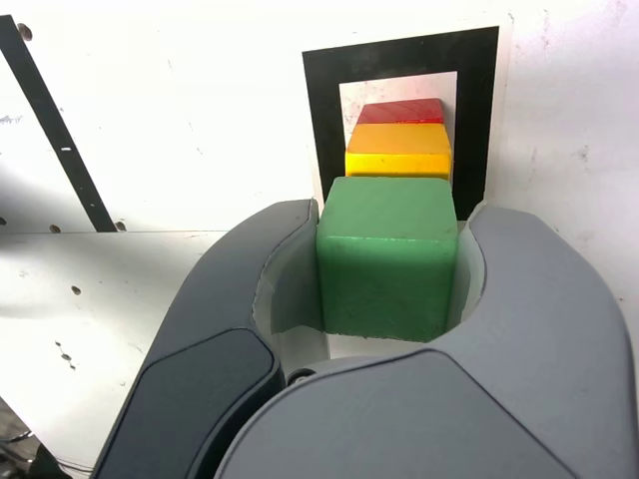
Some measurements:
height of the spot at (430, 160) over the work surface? 3.1 inches.
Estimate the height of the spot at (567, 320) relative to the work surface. 6.6 inches.
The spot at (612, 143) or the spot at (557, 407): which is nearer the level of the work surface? The spot at (612, 143).
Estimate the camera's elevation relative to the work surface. 8.7 inches.
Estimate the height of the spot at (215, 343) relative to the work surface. 6.9 inches.
